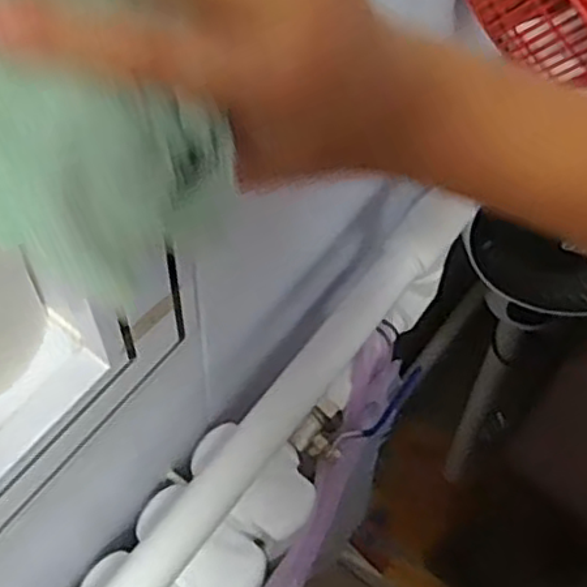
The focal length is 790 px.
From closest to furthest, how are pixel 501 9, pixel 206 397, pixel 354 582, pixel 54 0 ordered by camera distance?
1. pixel 54 0
2. pixel 501 9
3. pixel 206 397
4. pixel 354 582

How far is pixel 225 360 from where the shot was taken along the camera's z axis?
674 mm

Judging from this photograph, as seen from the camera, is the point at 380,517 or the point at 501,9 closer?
the point at 501,9

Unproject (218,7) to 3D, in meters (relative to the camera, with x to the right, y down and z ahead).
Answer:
(-0.018, -0.071, 0.190)

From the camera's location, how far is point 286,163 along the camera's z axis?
23.9 centimetres

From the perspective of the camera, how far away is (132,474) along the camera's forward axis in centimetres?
61.4

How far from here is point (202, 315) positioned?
0.67 metres

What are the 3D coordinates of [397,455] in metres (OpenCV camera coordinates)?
(0.183, 0.284, 1.419)

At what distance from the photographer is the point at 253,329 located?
2.242 feet

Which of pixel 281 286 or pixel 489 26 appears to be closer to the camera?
pixel 489 26

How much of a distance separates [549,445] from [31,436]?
24.70 inches

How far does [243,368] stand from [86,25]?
0.52 m

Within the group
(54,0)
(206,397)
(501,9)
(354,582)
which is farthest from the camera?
(354,582)

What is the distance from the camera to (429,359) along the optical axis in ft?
4.29

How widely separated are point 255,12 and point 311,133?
0.05 metres

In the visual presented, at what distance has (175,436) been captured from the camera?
64.0cm

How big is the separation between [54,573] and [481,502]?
0.92 m

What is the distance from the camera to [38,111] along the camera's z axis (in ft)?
0.60

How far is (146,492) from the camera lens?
61.8 cm

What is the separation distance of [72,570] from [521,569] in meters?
0.95

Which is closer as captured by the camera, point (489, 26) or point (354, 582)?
point (489, 26)

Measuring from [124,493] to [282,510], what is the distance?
0.12 meters

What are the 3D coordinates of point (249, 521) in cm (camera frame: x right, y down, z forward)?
(-3.2, 16.5, 58.9)
